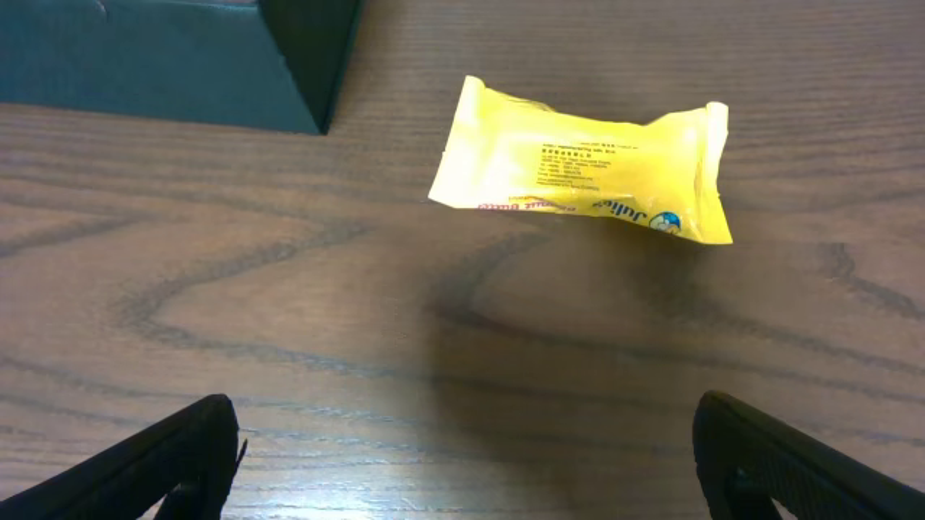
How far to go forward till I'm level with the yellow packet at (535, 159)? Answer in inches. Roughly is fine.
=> 5
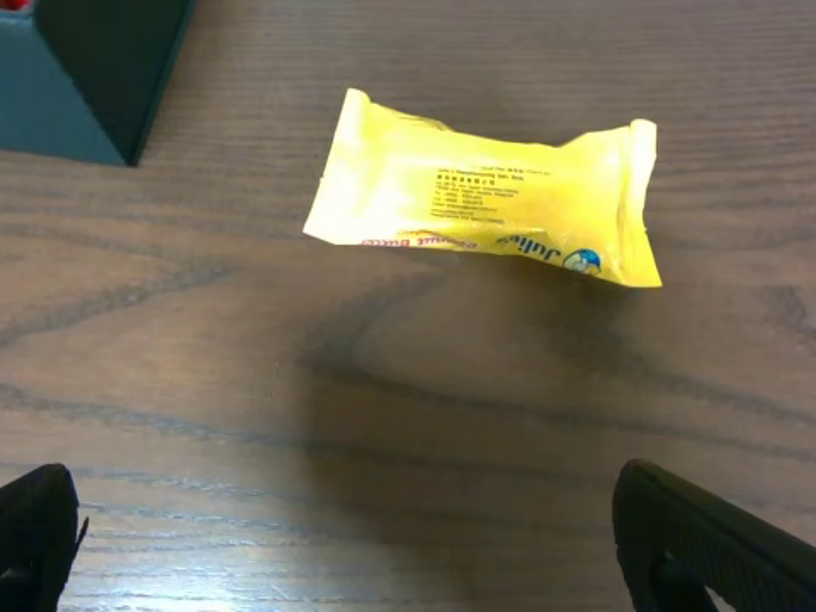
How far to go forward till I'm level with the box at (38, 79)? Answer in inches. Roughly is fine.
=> 5
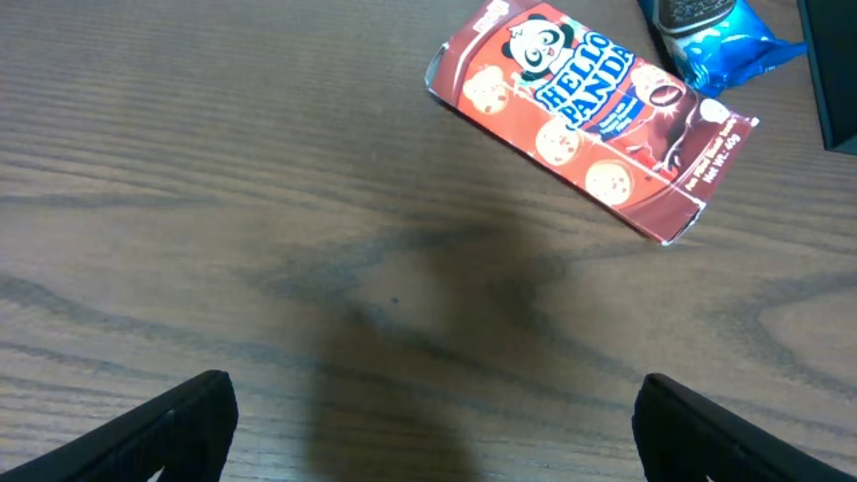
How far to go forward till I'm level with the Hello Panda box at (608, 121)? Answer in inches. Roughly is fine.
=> 5
